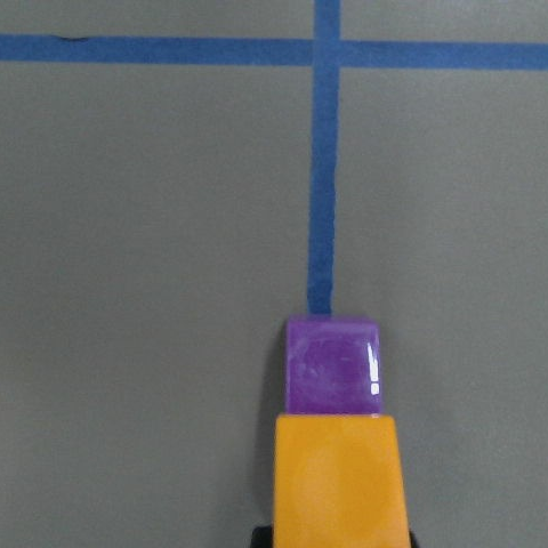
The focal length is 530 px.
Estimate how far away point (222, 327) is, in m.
0.202
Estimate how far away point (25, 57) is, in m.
0.200
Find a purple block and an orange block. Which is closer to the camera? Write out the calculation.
Purple block: at (332, 353), depth ≈ 17.7 cm
Orange block: at (338, 480), depth ≈ 14.0 cm
Compare the depths: 14.0 < 17.7
Answer: orange block
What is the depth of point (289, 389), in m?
0.175
